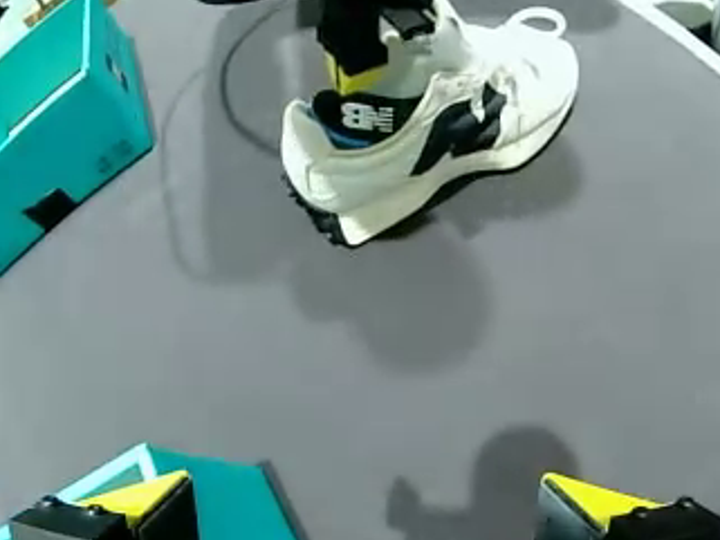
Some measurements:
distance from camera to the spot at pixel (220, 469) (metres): 0.274
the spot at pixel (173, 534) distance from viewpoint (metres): 0.084
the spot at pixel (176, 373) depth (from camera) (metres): 0.385
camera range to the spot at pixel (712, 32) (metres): 0.654
